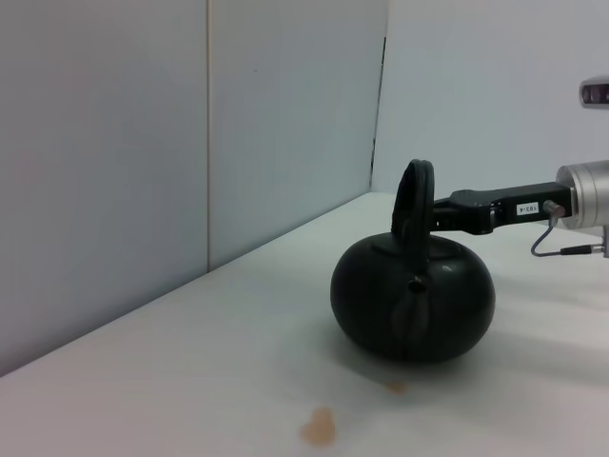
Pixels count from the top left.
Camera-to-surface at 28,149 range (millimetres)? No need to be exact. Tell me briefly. Depth: 421 millimeters.
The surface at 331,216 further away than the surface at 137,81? yes
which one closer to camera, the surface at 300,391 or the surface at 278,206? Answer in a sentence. The closer one is the surface at 300,391.
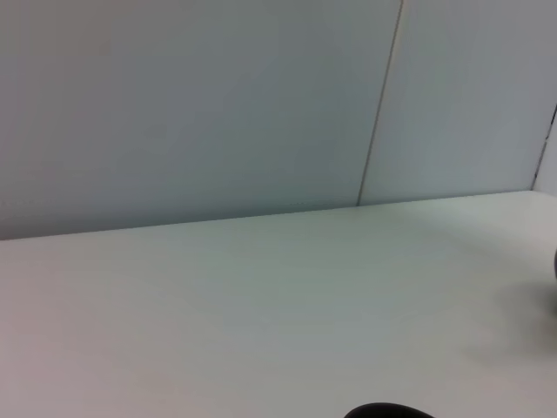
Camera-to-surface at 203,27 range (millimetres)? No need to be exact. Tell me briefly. Depth: 433 millimeters.
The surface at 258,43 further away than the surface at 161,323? yes
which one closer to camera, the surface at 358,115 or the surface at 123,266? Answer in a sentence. The closer one is the surface at 123,266.
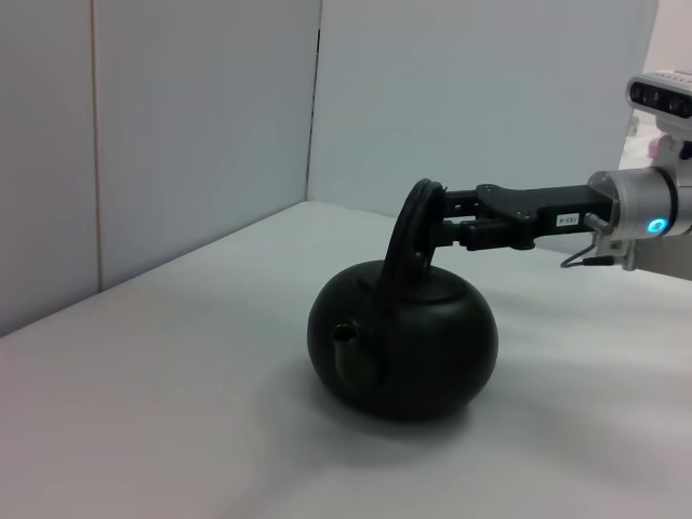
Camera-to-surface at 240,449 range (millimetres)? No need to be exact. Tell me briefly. Depth: 405 millimeters.
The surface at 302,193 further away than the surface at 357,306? yes
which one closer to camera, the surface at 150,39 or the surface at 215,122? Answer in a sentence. The closer one is the surface at 150,39.
